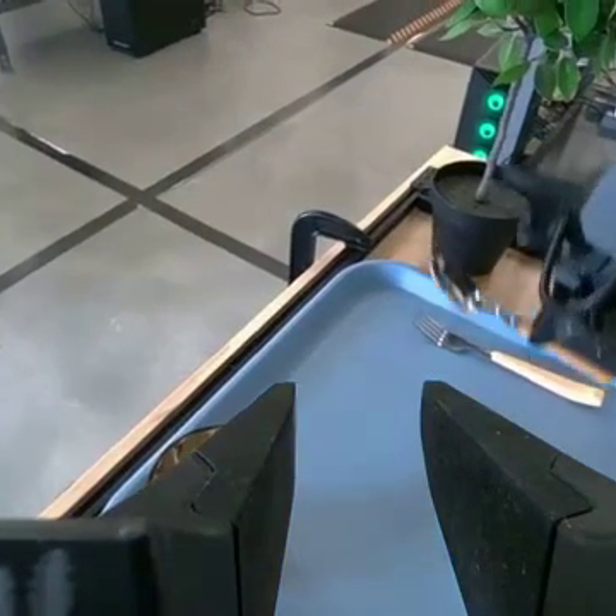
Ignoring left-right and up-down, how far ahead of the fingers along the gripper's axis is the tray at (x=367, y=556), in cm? 24.4 centimetres
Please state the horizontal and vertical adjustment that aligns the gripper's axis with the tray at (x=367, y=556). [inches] 1.2 inches to the right, 10.7 inches down
